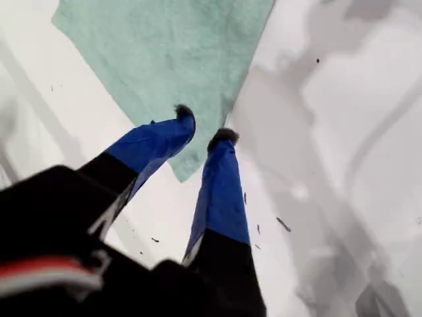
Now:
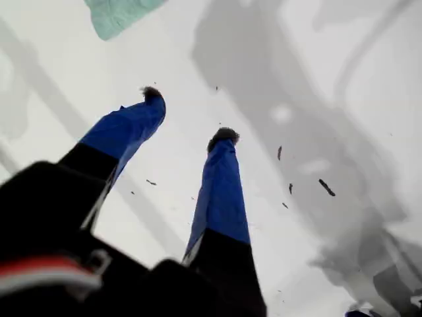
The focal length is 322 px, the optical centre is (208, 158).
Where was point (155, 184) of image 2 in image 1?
[158, 241]
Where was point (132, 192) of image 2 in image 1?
[141, 252]
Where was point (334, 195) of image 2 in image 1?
[290, 230]
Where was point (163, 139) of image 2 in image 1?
[165, 199]
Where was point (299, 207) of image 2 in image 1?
[267, 245]
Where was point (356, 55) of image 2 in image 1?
[283, 123]
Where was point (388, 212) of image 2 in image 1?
[332, 241]
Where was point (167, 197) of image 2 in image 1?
[168, 252]
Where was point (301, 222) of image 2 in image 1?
[271, 261]
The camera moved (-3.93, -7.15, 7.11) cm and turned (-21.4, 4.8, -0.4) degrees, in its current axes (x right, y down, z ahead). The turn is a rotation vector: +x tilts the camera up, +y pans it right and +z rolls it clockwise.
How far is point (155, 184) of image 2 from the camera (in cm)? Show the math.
Same point in image 1: (158, 241)
Lens distortion: small
Without the rotation = (158, 241) rotated by (21.4, -4.8, 0.4) degrees = (131, 119)
Parallax in y = 119 - 184 = -65 px
Pixels from centre = 119 - 158 = -39 px
Depth = (focal length · move down - pixels from centre · move ahead) / parallax = (322 · (-7.15) - (-39) · 7.11) / (-65) = (-2302.3 - (-277.29)) / (-65) = -2025.01 / (-65) = 31.2 cm
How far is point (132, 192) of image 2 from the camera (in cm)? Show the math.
Same point in image 1: (141, 252)
Lens distortion: small
Without the rotation = (141, 252) rotated by (21.4, -4.8, 0.4) degrees = (115, 129)
Parallax in y = 129 - 192 = -63 px
Pixels from centre = 129 - 158 = -29 px
Depth = (focal length · move down - pixels from centre · move ahead) / parallax = (322 · (-7.15) - (-29) · 7.11) / (-63) = (-2302.3 - (-206.19)) / (-63) = -2096.11 / (-63) = 33.3 cm
